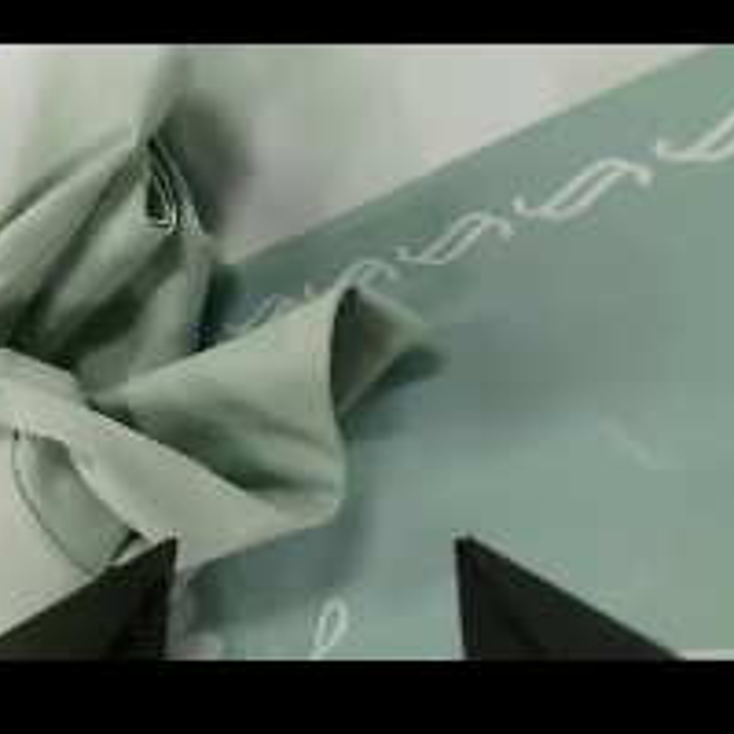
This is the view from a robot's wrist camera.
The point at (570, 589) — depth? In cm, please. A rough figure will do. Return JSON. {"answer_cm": 22}
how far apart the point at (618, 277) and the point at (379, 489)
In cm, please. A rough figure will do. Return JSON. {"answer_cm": 9}
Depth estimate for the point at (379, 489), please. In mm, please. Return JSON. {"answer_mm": 248}
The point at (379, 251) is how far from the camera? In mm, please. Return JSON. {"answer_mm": 233}
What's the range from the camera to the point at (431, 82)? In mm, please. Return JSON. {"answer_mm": 217}
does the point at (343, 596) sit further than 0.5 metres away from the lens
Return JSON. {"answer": false}
